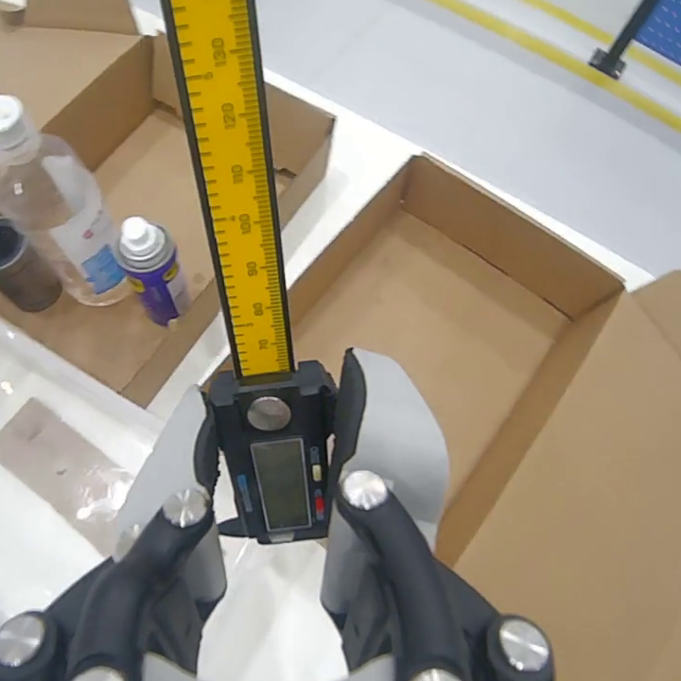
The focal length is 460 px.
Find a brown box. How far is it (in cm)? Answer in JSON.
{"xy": [616, 506], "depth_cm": 33.5}
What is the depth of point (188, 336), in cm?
38.8
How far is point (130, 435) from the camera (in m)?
0.384
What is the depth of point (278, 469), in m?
0.131
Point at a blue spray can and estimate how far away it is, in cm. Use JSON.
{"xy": [149, 263], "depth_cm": 32.4}
